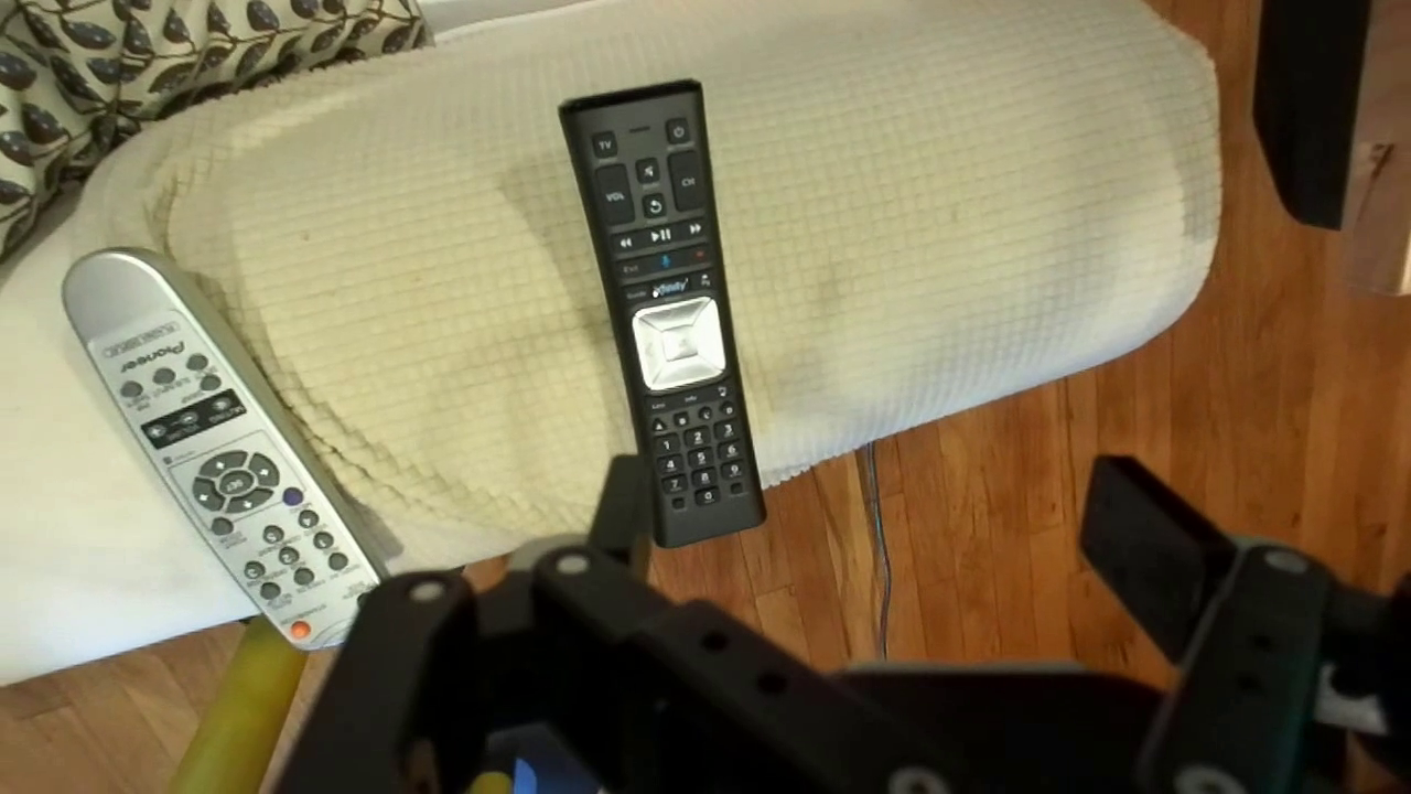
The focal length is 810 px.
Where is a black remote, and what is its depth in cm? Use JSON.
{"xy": [634, 130], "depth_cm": 28.3}
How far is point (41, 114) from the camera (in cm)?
32.3
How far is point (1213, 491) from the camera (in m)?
1.324
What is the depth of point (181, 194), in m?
0.330
